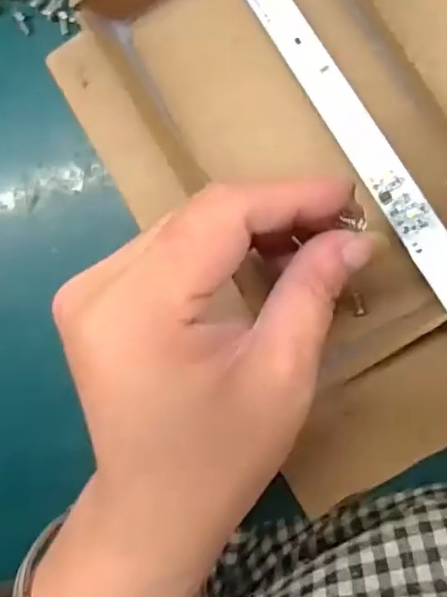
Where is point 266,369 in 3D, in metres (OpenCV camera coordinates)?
(0.013, 0.019, 0.171)

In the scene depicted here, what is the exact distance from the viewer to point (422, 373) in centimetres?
26.4

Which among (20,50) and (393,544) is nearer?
(393,544)

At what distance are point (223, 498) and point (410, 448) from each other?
0.124 m

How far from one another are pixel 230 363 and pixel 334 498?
0.467 feet

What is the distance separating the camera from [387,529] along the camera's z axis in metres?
0.248

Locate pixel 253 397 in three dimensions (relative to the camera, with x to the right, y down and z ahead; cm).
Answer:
(0.9, 2.6, 16.9)

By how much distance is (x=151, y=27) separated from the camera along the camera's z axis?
0.268m

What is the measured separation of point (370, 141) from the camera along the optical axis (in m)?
0.237

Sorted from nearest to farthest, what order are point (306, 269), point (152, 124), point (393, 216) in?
1. point (306, 269)
2. point (393, 216)
3. point (152, 124)

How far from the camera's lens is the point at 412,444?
270 millimetres

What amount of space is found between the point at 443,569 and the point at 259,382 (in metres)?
0.121

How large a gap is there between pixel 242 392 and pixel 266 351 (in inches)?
0.54

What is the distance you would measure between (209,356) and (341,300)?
12.1 centimetres

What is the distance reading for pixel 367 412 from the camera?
0.275m

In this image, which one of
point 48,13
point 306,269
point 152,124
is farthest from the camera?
point 48,13

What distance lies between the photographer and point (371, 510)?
317mm

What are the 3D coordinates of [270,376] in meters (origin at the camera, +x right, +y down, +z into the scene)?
(0.014, 0.021, 0.171)

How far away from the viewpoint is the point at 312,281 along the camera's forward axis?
0.181 meters

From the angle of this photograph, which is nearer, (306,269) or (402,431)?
(306,269)

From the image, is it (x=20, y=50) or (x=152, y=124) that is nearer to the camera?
(x=152, y=124)

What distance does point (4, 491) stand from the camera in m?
0.337

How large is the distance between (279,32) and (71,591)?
0.224 metres
